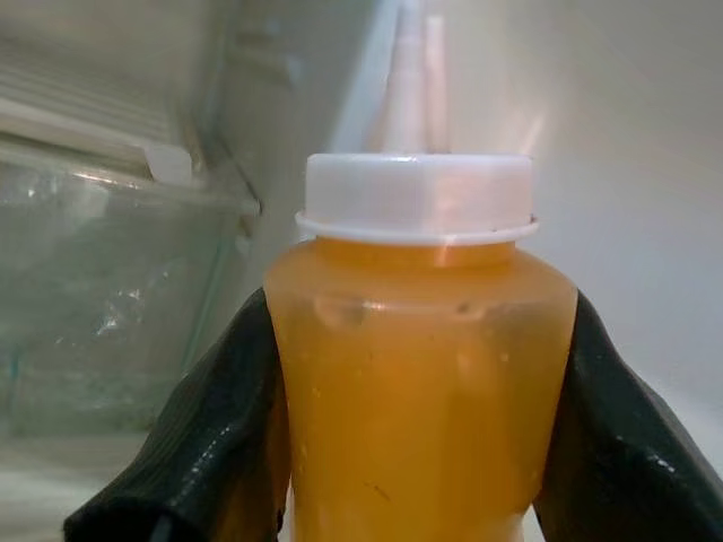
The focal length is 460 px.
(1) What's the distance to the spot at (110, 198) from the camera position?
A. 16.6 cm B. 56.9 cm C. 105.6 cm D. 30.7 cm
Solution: D. 30.7 cm
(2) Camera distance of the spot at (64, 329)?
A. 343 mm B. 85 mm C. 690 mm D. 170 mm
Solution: A. 343 mm
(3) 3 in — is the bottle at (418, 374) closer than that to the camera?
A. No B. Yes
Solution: B. Yes
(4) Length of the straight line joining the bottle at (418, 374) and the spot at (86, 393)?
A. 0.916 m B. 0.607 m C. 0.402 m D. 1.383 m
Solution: C. 0.402 m
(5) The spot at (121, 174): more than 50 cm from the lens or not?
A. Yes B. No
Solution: B. No
